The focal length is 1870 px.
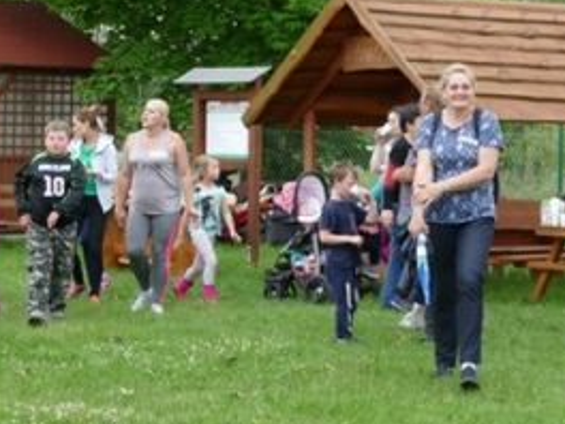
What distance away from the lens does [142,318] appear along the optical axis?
15847 millimetres

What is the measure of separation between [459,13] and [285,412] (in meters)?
10.3

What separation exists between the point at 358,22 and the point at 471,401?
919cm

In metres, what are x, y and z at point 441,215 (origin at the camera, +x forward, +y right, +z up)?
(11.47, 0.97, -0.02)

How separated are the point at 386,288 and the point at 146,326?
8.31 ft

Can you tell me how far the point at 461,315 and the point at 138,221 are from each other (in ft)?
17.4

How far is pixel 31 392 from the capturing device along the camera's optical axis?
441 inches

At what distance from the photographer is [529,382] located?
38.8 feet

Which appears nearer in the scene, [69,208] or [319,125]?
[69,208]

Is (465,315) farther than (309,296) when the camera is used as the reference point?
No

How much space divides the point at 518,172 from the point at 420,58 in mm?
15216

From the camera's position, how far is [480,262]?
446 inches

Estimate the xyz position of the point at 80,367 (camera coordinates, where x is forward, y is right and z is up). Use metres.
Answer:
(12.34, -1.33, -1.02)

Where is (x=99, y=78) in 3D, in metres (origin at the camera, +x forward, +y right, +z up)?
(31.03, -3.04, 2.22)

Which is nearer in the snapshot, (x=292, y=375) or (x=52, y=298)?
(x=292, y=375)

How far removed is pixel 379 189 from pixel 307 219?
0.77m

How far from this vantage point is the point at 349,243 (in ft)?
45.1

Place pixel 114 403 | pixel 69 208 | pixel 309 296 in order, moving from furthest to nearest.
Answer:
pixel 309 296 → pixel 69 208 → pixel 114 403

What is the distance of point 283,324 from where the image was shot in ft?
50.6

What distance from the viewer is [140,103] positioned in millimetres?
31617

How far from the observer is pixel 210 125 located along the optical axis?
80.0ft

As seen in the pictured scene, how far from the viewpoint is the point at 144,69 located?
1213 inches

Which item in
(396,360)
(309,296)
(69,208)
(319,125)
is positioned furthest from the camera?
(319,125)
